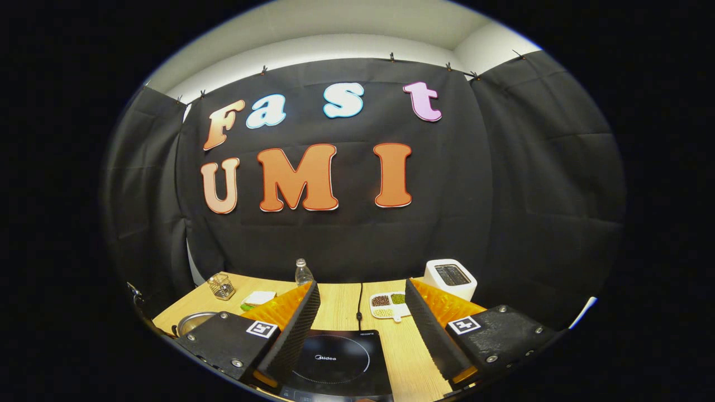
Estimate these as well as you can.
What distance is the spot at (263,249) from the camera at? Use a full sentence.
The z-distance from the camera to the spot at (263,249) is 0.730 m.
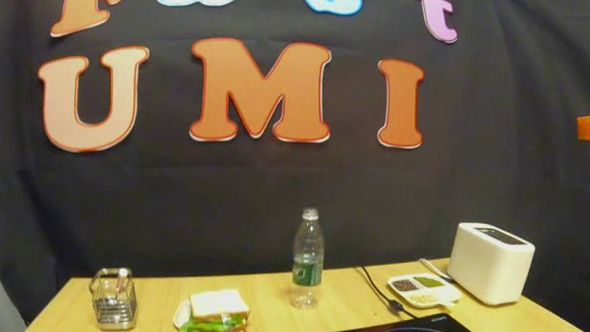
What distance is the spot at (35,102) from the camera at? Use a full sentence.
The z-distance from the camera to the spot at (35,102) is 0.676 m.
